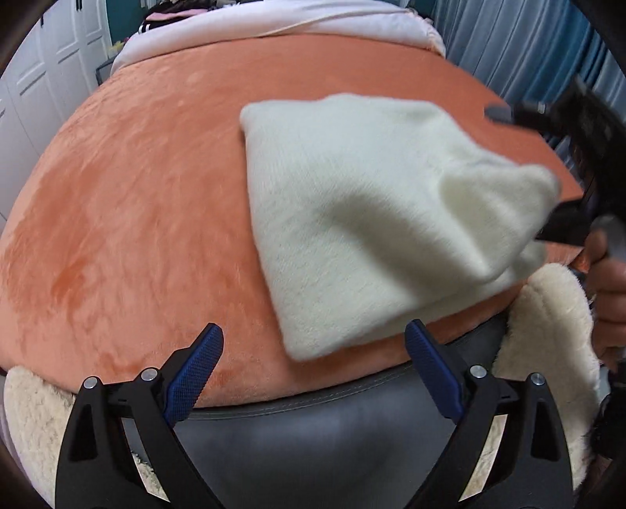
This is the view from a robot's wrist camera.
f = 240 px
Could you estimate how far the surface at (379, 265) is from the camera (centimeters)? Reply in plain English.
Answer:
12.7 cm from the camera.
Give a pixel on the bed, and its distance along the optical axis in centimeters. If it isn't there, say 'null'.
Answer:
(129, 196), 19.5 cm
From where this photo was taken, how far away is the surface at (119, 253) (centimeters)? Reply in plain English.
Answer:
Looks like 16.3 cm.
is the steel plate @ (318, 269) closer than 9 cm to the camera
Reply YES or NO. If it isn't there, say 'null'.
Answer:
null
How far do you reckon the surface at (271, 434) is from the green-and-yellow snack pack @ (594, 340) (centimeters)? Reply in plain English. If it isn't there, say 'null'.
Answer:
null
